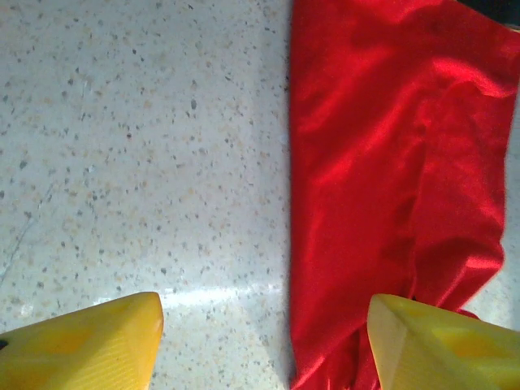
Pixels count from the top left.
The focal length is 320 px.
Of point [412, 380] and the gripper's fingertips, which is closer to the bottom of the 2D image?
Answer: point [412, 380]
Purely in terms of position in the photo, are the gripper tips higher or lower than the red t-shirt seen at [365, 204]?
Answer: lower
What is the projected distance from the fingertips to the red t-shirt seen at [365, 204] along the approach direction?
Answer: 15.2 centimetres
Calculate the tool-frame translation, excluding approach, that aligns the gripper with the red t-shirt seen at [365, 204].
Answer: right by 7.9 centimetres; down by 4.7 centimetres
